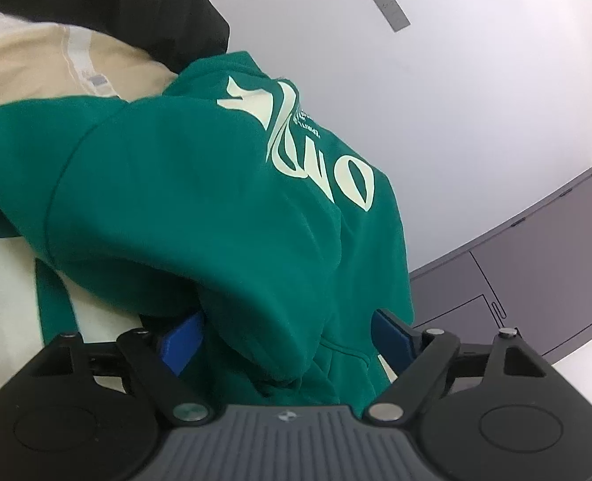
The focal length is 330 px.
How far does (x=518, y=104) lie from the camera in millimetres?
1290

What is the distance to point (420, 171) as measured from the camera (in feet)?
5.072

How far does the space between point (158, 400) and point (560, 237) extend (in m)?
1.933

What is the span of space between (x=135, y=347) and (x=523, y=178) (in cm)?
197.3

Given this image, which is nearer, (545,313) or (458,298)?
(545,313)

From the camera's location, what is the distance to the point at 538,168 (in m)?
1.461

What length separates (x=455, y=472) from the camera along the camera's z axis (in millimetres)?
42

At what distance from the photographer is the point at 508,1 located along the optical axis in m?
0.994

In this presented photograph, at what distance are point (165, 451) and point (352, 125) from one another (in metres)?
1.521

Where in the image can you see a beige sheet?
(15, 74)

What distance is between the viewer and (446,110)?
4.464ft

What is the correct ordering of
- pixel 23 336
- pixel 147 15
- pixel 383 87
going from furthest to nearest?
pixel 383 87
pixel 147 15
pixel 23 336

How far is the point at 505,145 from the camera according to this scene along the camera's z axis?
1421mm

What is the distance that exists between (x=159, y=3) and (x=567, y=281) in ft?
5.840

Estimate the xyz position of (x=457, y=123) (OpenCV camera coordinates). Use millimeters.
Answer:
(779, -559, 1392)

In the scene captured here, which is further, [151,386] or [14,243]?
[14,243]

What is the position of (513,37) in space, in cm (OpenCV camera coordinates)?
(105.4, -96.6, 109.8)

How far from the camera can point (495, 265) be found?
5.130 ft
